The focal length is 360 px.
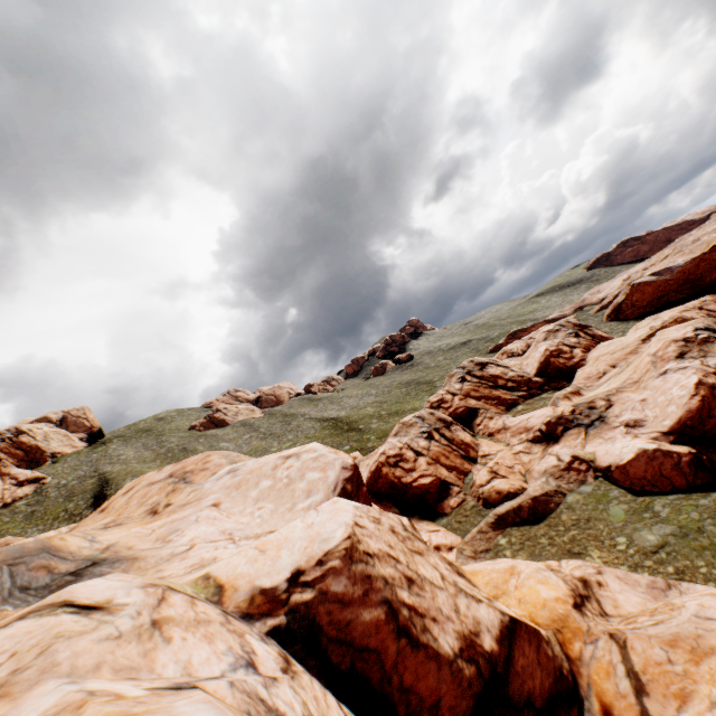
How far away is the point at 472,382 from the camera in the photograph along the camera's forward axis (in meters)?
51.9

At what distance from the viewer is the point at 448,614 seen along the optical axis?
10.3m

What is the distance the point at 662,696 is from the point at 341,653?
37.2 ft

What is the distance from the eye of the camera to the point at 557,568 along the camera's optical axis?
17.8 metres

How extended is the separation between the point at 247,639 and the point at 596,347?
55.7 m

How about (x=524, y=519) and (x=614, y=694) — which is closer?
(x=614, y=694)

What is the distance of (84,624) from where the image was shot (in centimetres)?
616

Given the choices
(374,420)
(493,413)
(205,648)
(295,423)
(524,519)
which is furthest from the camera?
(295,423)

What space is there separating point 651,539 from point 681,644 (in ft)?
38.1

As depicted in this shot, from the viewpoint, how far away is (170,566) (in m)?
12.1

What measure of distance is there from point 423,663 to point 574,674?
7808mm

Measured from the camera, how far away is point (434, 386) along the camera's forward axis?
71.2 metres

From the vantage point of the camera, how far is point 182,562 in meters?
12.3

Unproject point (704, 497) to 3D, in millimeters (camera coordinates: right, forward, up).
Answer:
(22155, 22906, -8912)

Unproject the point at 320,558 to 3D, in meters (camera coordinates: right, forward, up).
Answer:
(-1.06, 10.13, -5.68)

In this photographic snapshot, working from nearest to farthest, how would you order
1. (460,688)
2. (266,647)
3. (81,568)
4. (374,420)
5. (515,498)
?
1. (266,647)
2. (460,688)
3. (81,568)
4. (515,498)
5. (374,420)

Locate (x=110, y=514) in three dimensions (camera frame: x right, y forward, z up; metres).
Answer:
(-14.58, 21.06, -9.18)

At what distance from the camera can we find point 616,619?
14562 mm

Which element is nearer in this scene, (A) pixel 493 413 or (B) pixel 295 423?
(A) pixel 493 413

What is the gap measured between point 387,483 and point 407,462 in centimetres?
319

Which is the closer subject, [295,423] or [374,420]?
[374,420]

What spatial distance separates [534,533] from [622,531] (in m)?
5.54

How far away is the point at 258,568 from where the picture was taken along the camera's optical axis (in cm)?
981
